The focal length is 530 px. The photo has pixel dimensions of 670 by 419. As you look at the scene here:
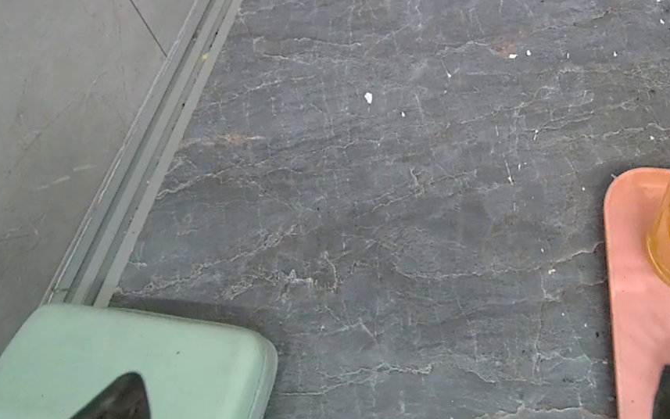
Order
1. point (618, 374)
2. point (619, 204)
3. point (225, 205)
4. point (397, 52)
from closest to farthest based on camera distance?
1. point (618, 374)
2. point (619, 204)
3. point (225, 205)
4. point (397, 52)

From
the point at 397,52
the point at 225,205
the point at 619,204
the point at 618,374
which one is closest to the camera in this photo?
the point at 618,374

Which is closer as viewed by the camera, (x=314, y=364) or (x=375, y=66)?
(x=314, y=364)

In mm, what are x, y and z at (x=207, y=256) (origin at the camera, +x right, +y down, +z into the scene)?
(-89, 28, 408)

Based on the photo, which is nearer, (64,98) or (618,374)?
(618,374)

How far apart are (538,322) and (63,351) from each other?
294 mm

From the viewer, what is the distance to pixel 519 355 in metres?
0.340

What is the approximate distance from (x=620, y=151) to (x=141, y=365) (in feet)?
1.146

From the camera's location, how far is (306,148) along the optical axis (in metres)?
0.427

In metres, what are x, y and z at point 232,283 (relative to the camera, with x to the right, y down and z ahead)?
(-0.069, 0.044, 0.396)

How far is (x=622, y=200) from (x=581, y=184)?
0.030 m

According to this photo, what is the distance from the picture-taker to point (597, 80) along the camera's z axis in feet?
1.314

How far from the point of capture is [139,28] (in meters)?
0.509

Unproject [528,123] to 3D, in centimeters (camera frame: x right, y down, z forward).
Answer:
(15.5, -6.4, 39.7)

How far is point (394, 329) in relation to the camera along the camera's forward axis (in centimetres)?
36.1

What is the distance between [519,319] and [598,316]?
0.051 meters

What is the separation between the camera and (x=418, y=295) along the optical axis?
14.42 inches

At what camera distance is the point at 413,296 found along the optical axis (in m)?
0.366

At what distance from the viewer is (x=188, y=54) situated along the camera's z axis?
536 millimetres

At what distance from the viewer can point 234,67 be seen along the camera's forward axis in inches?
18.68

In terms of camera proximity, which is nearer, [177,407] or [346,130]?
[177,407]

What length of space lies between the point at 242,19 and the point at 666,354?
0.426m
